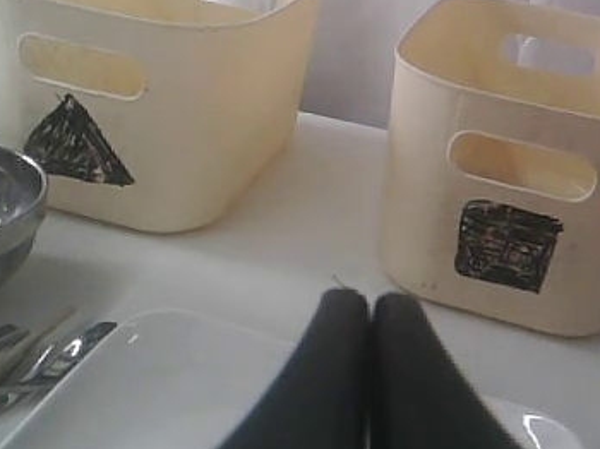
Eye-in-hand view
Input: For this photo, is the spot at column 563, row 309 or the spot at column 537, row 40 closer to the camera? Reply in plain English.
Output: That's the spot at column 563, row 309.
Input: How far back from the lens is the spot at column 554, row 127? Reply in plain English.
Output: Approximately 429 millimeters.
Input: Estimate the camera's range to the large white square plate @ column 134, row 415. Reply in plain English.
Output: Roughly 412 millimeters.
